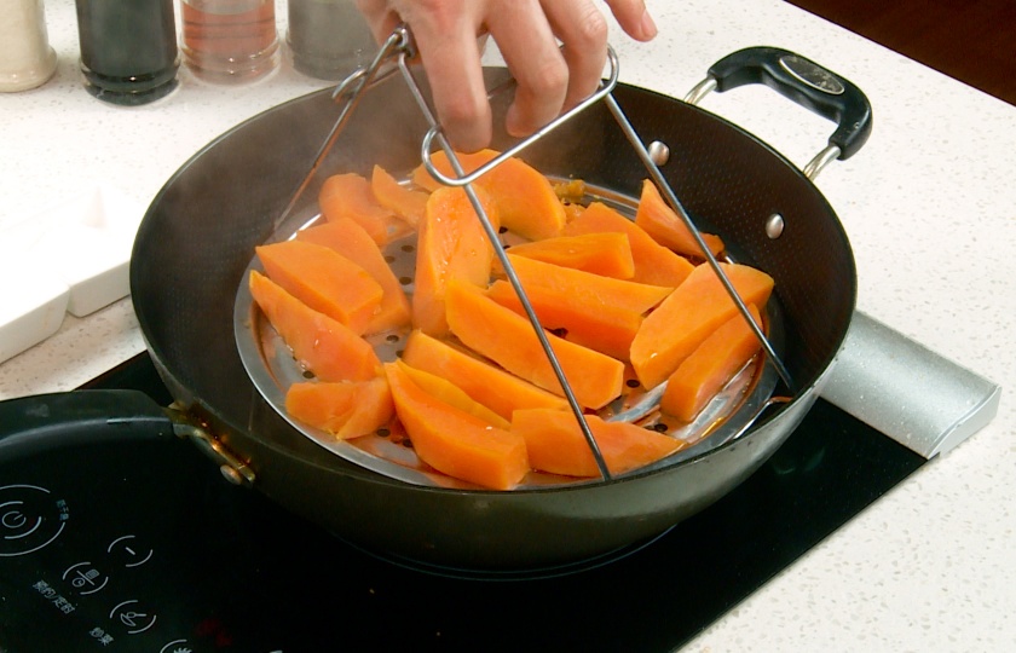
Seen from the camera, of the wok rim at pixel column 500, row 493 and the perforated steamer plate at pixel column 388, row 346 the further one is the perforated steamer plate.
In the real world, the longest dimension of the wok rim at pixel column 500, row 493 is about 292 millimeters.
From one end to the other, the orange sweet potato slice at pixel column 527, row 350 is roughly 92 millimeters.
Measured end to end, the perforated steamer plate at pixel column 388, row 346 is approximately 255 millimeters.
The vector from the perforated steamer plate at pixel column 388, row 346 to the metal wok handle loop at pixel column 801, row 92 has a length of 257 millimeters.
